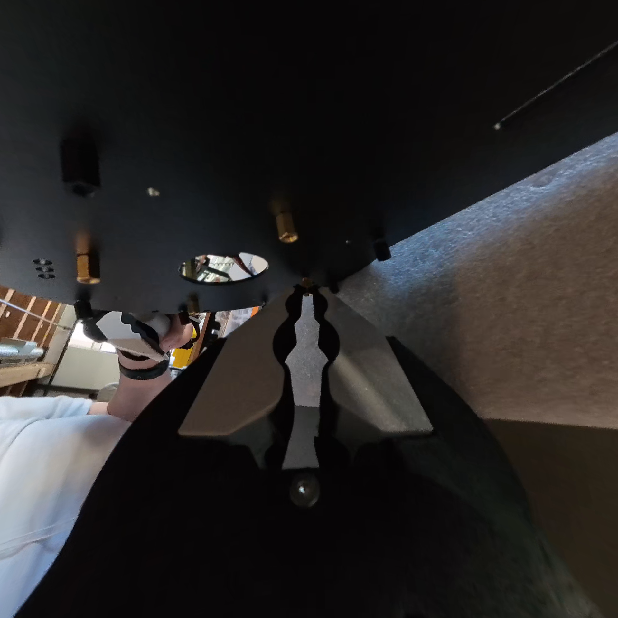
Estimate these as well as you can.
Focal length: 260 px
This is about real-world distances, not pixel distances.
Straight-line distance, the point at (x=349, y=193) to the point at (x=329, y=435): 119 mm.
The point at (x=11, y=479) sits deeper in the scene than the point at (x=279, y=199), by 159 mm.
The straight-line distance between the point at (x=65, y=418) and the point at (x=279, y=199) is 416 mm.
